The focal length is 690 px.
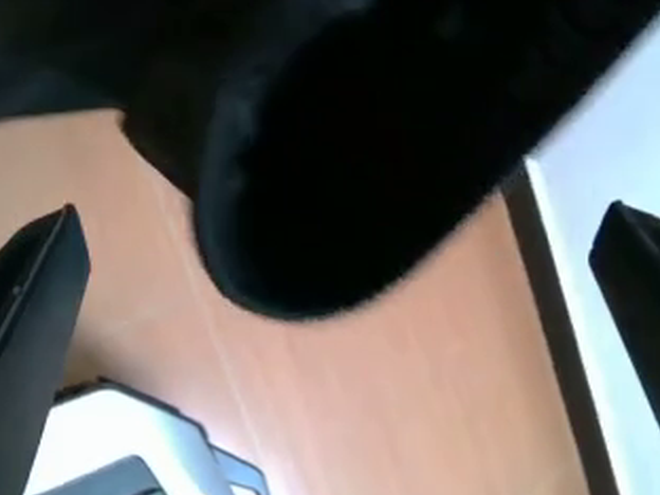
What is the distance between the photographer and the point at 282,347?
1.352m

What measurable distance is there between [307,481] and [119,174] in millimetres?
690

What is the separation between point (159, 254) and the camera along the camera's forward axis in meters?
1.212

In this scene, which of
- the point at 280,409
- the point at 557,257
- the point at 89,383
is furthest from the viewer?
the point at 557,257

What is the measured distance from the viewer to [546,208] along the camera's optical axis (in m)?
1.651

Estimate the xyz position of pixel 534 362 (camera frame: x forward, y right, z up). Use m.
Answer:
(1.764, 0.503, -0.287)

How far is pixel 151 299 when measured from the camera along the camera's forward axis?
1.202 m

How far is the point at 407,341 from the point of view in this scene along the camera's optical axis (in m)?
1.531

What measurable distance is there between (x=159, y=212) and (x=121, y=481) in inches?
19.25

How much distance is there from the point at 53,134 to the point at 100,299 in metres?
0.279

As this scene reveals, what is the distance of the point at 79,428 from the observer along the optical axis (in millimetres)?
852

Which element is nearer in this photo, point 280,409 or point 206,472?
point 206,472

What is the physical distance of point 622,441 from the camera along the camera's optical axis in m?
1.750

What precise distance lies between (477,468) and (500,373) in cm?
23.0

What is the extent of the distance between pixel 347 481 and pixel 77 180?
0.797m

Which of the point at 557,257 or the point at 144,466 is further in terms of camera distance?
the point at 557,257

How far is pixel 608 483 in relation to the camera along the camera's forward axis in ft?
5.921

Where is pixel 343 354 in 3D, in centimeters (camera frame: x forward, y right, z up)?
(143.4, 2.4, -21.8)

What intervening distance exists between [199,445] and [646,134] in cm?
104.7

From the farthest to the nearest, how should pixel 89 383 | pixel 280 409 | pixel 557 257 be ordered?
pixel 557 257
pixel 280 409
pixel 89 383

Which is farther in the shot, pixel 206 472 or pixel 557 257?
pixel 557 257

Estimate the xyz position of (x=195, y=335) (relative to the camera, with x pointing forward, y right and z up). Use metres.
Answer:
(1.247, -0.245, -0.157)

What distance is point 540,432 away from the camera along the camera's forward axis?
1.754 m
